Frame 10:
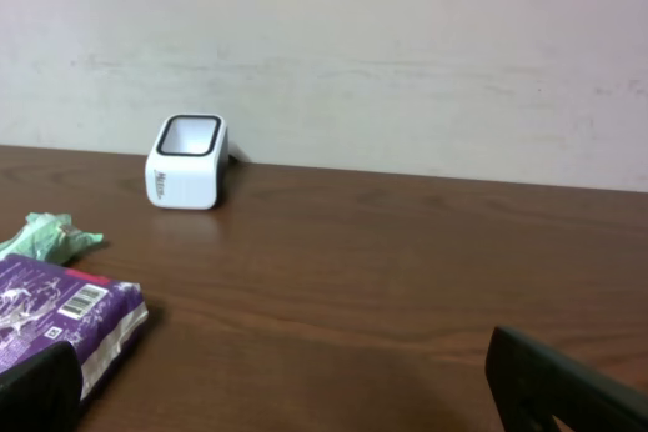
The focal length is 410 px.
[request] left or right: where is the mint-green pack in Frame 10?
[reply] Left
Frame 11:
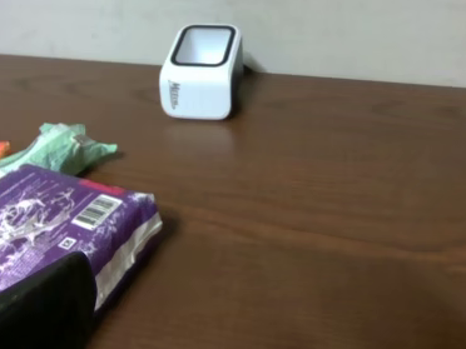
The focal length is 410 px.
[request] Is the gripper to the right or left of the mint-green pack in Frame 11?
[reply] Right
